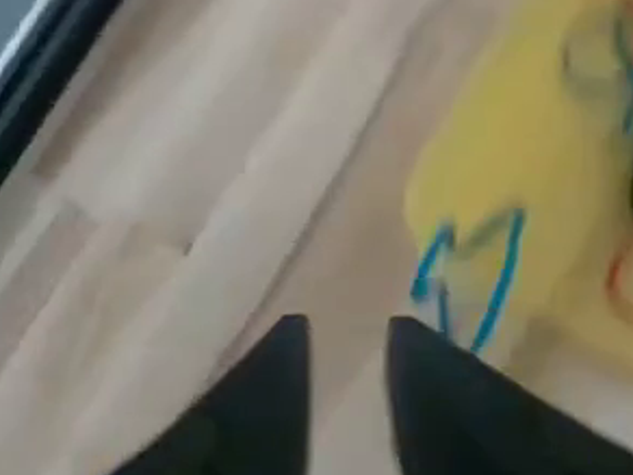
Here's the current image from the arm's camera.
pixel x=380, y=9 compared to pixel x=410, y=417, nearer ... pixel x=410, y=417
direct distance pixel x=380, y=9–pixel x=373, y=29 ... 0.9 centimeters
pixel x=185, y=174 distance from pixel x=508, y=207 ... 13.6 centimeters
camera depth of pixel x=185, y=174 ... 30.4 centimeters
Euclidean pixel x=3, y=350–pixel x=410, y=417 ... 26.6 centimeters
